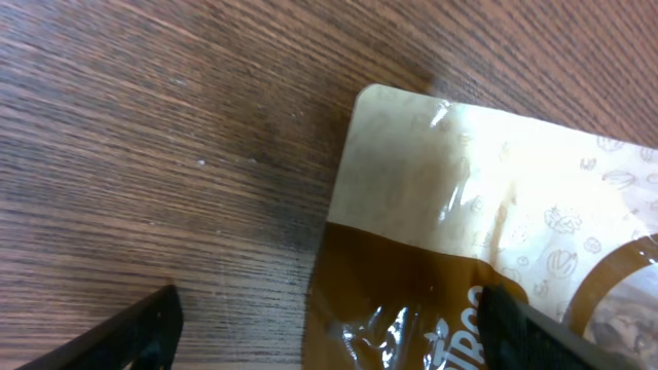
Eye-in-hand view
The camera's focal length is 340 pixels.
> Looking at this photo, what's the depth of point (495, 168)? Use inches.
4.8 in
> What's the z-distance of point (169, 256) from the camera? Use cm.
9.2 cm
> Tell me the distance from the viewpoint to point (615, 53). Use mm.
130 mm
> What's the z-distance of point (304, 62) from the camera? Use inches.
3.4 in
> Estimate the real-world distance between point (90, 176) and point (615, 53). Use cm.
18.3 cm
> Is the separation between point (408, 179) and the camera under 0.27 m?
Yes
